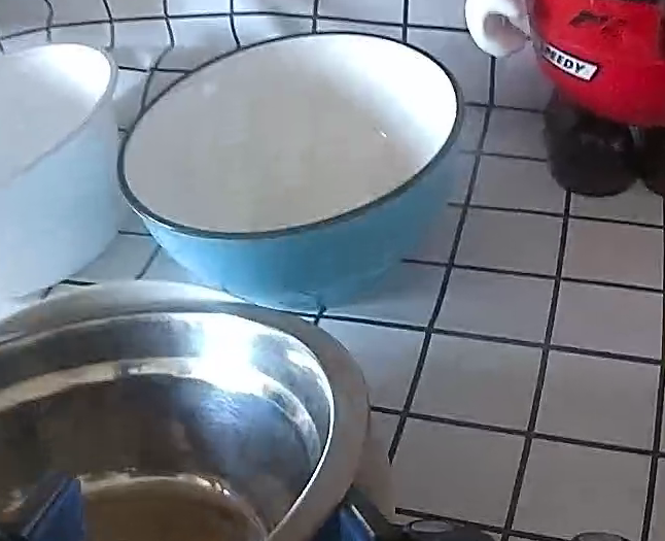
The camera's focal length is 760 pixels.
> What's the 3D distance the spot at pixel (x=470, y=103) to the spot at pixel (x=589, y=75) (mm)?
They're about 107 mm apart.
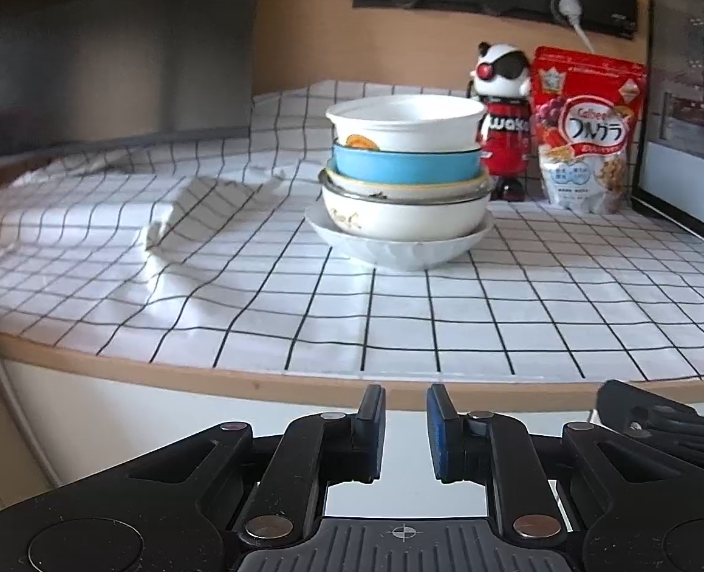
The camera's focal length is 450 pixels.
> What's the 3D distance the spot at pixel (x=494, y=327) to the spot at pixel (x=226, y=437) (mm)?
They're about 267 mm apart.
